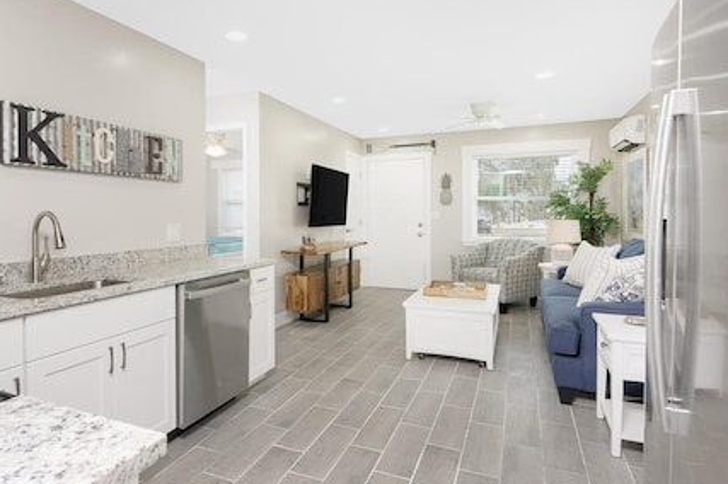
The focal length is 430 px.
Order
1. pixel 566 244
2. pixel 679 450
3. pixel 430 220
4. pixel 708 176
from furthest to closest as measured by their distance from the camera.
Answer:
pixel 430 220 → pixel 566 244 → pixel 679 450 → pixel 708 176

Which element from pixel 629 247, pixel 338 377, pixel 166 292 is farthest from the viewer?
pixel 629 247

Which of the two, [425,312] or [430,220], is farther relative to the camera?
[430,220]

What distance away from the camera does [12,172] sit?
1993mm

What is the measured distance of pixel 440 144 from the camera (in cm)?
671

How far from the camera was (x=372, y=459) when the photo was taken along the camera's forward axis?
2.28 m

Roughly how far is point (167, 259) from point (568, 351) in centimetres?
277

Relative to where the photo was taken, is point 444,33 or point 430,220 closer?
point 444,33

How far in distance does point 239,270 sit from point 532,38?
8.46 feet

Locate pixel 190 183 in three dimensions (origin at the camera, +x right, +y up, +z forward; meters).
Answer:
(-1.34, 0.45, 3.16)

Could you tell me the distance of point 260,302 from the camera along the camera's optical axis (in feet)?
10.2

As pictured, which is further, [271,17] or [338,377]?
[338,377]

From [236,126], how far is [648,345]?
404 cm

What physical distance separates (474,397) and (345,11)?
2649 millimetres

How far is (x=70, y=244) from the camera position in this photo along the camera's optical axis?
7.47ft

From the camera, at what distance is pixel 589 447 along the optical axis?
8.19 ft

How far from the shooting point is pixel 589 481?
2.20 metres

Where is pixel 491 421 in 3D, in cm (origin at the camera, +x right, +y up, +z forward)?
(74, -107, 274)

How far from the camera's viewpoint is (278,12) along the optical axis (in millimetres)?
2529

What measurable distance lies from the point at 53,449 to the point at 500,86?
14.5 feet

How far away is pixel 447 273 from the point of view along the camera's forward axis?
687 cm

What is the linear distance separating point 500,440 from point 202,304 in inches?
72.3

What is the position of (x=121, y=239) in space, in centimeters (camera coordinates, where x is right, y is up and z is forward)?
(-155, 2, 260)
